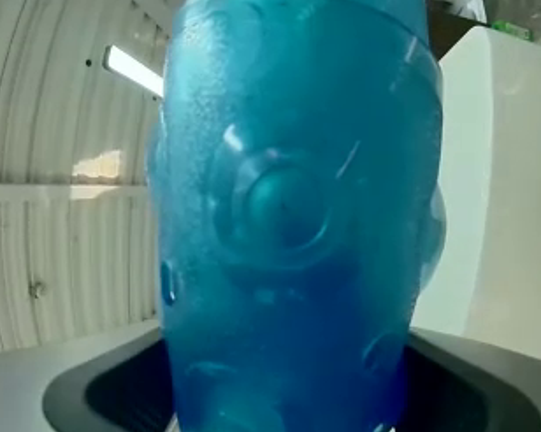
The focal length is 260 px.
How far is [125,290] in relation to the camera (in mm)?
2505

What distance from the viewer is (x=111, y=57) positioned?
1.574 meters

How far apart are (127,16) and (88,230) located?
194.4 centimetres

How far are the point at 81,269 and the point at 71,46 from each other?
1.698m

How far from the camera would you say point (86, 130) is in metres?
1.811

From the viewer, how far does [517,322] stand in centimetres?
52.7

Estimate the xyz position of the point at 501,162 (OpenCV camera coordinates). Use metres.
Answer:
(0.560, -0.124, 0.510)

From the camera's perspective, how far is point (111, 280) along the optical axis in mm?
2280

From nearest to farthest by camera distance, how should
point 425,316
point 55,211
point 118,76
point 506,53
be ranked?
point 506,53, point 425,316, point 55,211, point 118,76

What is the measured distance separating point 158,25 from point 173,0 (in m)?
0.562

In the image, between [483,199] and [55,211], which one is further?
[55,211]

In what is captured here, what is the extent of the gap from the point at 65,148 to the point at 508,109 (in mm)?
2389

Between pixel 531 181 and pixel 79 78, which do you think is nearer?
pixel 531 181

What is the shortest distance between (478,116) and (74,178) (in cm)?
237.9

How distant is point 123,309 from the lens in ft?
8.085

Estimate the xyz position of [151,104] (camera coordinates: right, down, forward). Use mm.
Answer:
(-1290, -1187, 2614)

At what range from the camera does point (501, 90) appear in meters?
0.494

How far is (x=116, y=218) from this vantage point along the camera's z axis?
2.302m

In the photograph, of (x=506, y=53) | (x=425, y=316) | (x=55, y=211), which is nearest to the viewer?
(x=506, y=53)

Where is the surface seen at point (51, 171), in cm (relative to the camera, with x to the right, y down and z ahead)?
(-152.0, -28.9, 155.3)

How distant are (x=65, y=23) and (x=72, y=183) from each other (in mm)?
1169

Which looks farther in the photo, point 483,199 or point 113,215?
point 113,215

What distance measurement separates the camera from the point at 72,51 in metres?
1.493
